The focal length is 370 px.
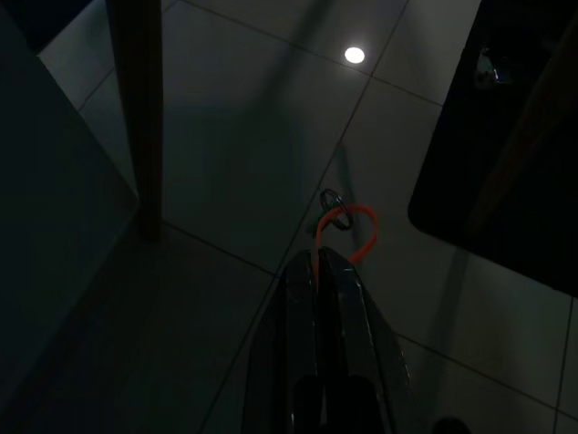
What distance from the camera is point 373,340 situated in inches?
2.97

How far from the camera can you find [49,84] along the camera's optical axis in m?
0.40

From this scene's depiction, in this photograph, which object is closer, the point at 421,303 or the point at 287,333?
the point at 287,333

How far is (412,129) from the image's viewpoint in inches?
35.16

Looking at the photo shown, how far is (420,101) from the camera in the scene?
0.93 m

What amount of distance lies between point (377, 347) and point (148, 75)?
44.3 centimetres

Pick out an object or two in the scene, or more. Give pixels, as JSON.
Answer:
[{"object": "small metal ring", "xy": [332, 201]}]

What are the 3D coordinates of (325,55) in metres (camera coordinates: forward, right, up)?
(0.962, 0.094, 0.425)

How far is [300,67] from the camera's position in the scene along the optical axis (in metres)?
0.94

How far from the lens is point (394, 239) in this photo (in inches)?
30.76

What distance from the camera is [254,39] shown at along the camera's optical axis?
969 mm

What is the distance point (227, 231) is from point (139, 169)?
0.24 metres

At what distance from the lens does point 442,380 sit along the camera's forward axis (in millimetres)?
678

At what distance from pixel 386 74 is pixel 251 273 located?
0.62 m

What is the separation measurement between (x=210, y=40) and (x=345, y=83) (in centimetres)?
37.2

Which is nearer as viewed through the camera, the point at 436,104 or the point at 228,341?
the point at 228,341

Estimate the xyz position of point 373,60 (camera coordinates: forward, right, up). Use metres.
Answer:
(0.966, 0.223, 0.413)

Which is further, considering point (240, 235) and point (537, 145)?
point (240, 235)
